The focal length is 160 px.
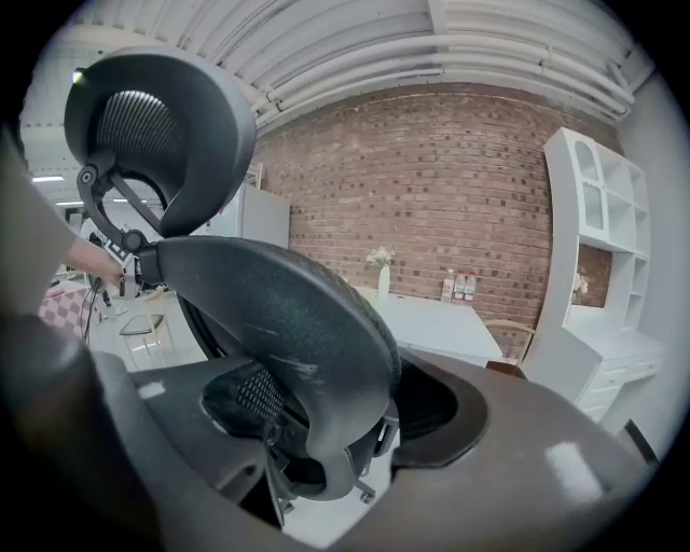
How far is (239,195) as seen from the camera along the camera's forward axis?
98.8cm

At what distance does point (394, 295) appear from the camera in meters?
1.127

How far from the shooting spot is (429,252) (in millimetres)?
1042

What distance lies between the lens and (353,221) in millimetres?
1267

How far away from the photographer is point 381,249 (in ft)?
3.518

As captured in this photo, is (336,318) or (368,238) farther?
(368,238)

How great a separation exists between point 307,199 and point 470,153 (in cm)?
137.7

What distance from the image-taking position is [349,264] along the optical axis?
1.320m

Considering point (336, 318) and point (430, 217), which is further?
point (430, 217)

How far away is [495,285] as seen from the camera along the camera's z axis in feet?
2.809

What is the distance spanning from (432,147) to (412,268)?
0.911 metres

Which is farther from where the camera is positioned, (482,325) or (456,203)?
(456,203)

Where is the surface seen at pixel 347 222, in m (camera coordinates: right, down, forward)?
(0.029, -0.383, 1.289)

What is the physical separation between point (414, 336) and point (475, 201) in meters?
0.972

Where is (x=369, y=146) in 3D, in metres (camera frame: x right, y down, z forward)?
(0.203, -1.003, 1.126)

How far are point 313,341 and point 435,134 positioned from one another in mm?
1486

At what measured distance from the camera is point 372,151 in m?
1.122

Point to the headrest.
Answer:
[163,130]
